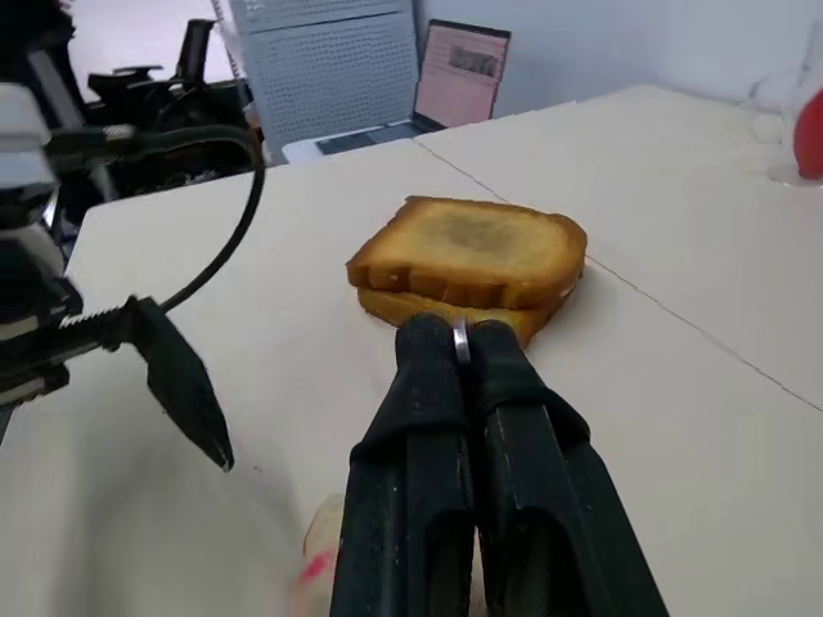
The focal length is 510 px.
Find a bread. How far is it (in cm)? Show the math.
Pixel: (461, 253)
Edge pixels: (367, 242), (581, 266)
Size in the image = sqrt((581 - 367)^2 + (266 - 242)^2) = 215 px
Actual size: about 13.6 cm
Distance from the camera = focal length * actual size / size in the image = 510 * 13.6 / 215 = 32.3 cm
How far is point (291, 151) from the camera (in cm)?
113.1
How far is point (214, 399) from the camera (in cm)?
17.7
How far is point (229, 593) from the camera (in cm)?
19.3
